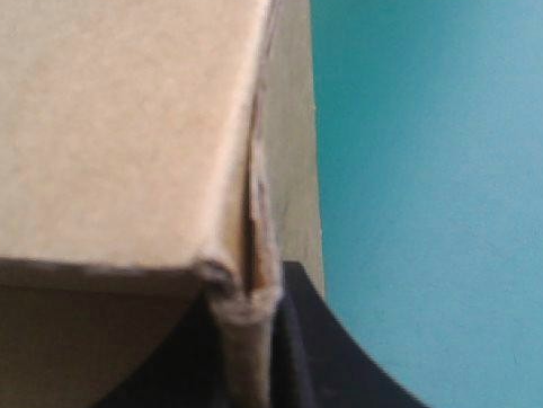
What depth would a depth sensor at the camera report for the spot at pixel [535, 349] (inches)?
9.2 inches
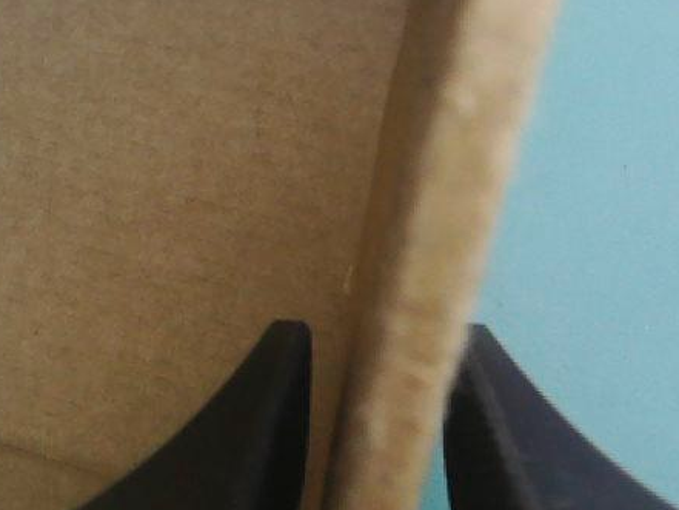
What depth would a depth sensor at the camera report for the spot at pixel [231, 154] (inches)?
6.8 inches
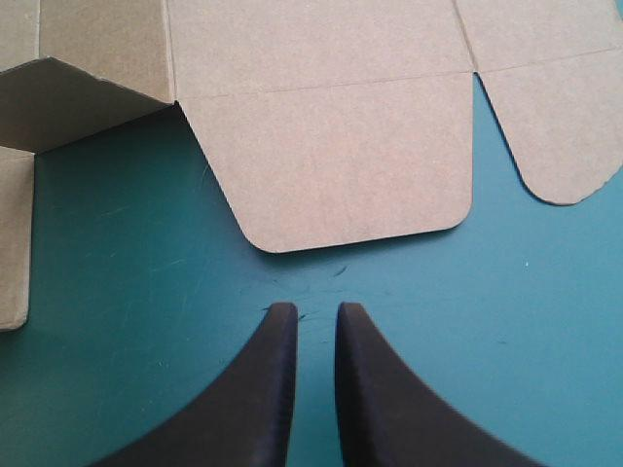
What depth would a depth sensor at the camera report for the spot at pixel [123, 315] (inches)?
9.9 inches
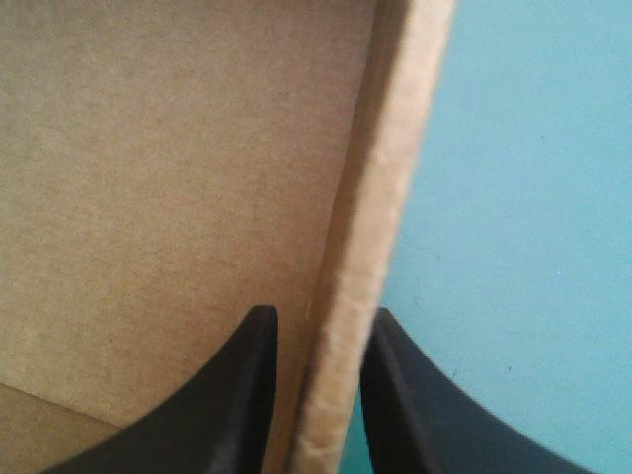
What depth would a depth sensor at the camera report for the spot at pixel [599, 99] (inches)?
15.1 inches
